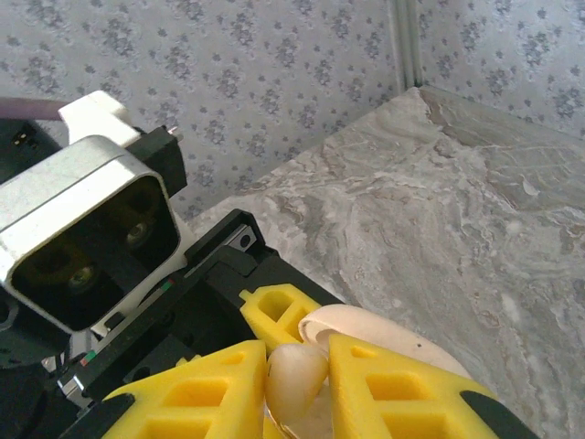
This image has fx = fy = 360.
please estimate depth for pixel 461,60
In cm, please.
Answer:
62.8 centimeters
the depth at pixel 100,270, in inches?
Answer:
3.7 inches
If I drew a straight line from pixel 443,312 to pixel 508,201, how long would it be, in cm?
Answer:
18.3 centimeters
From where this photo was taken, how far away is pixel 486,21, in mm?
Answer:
542 millimeters
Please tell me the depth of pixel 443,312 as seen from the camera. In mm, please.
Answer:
386 millimeters
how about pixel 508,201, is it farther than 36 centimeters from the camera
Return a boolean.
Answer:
true
